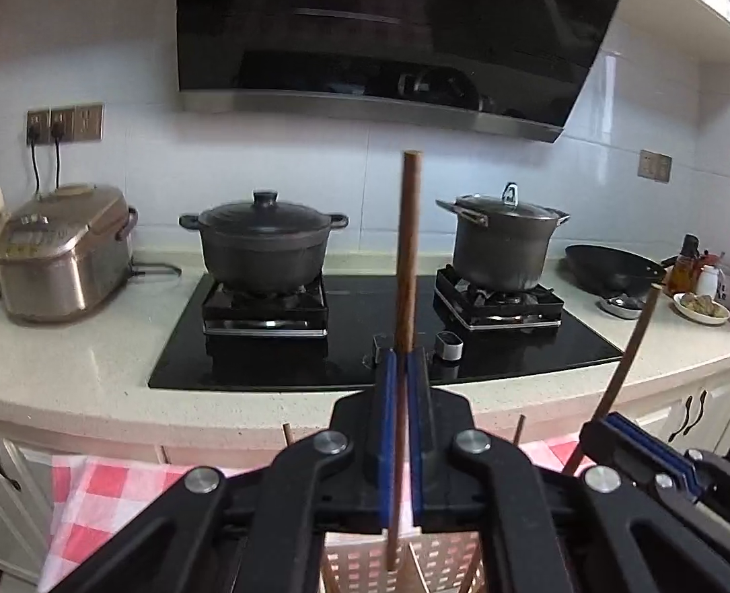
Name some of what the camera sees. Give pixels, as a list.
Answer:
- brown chopstick (406,274)

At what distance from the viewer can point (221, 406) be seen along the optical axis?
1.672ft

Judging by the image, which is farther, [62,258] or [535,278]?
[535,278]

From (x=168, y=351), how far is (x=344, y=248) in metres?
0.561

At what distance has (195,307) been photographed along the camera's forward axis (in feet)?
2.462

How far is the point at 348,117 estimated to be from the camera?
84.6 cm

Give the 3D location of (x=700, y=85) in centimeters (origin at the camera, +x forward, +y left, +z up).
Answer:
(101.8, -124.1, 76.4)

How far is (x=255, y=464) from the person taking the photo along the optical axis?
1.713ft

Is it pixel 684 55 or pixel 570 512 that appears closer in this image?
pixel 570 512

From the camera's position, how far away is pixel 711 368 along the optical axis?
642 millimetres

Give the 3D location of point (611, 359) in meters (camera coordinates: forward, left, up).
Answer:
(0.658, -0.447, -0.124)

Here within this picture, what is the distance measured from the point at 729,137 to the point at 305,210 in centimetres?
143.9

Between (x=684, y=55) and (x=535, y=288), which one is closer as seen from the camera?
(x=535, y=288)

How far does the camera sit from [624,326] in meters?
0.796

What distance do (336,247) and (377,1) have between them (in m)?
0.601

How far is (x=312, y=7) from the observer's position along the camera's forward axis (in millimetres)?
636

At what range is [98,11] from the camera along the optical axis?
0.696m

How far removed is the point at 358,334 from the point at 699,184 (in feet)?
4.544
